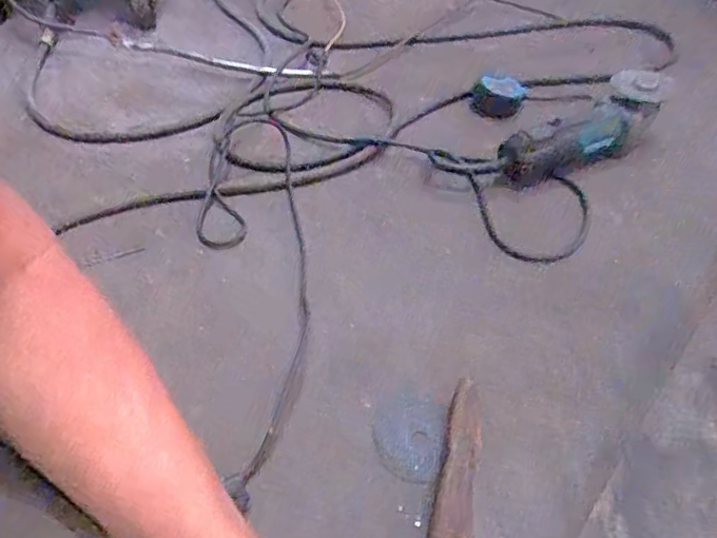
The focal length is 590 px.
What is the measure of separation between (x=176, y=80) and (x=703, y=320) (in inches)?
37.80

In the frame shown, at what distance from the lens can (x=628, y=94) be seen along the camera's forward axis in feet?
3.005

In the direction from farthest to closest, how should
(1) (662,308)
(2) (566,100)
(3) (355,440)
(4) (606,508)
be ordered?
(2) (566,100) → (1) (662,308) → (3) (355,440) → (4) (606,508)

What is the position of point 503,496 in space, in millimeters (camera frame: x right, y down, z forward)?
(129, 202, 528)

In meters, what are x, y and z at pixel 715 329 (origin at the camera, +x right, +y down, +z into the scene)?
(0.386, 0.066, 0.641)

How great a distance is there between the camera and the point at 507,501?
1.722 ft

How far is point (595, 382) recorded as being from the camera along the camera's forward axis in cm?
60.6

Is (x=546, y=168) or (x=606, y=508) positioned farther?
(x=546, y=168)

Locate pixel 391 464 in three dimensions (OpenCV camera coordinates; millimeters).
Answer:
(31, 183, 554)

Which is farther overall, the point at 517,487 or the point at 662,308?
the point at 662,308

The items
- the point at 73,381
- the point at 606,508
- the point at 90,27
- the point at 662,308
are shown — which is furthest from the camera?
the point at 90,27

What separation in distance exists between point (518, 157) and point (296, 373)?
18.30 inches

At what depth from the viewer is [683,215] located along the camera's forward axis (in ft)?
2.616

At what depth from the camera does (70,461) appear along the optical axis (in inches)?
11.63

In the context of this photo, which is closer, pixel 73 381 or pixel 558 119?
pixel 73 381

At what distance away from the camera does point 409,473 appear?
1.795 ft

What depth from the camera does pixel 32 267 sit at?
0.970 ft

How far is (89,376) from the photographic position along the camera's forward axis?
0.990 feet

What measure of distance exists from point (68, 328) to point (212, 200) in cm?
56.0

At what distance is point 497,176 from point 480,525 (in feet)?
1.663

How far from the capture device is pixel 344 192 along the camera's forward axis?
852mm

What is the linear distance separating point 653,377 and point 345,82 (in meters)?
0.760

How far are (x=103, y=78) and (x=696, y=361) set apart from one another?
3.649 ft
